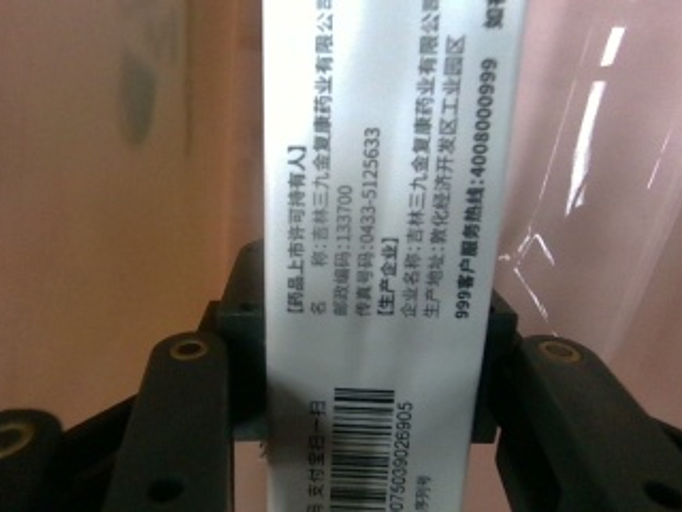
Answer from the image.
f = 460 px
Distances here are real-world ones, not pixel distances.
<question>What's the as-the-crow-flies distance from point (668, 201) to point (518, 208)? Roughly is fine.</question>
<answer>5 cm.</answer>
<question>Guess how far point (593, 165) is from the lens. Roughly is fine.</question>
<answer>15 cm.</answer>
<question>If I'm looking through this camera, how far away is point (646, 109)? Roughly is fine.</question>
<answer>15 cm.</answer>
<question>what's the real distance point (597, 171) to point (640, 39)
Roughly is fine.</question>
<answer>4 cm.</answer>
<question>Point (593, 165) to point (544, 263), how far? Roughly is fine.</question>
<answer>3 cm.</answer>
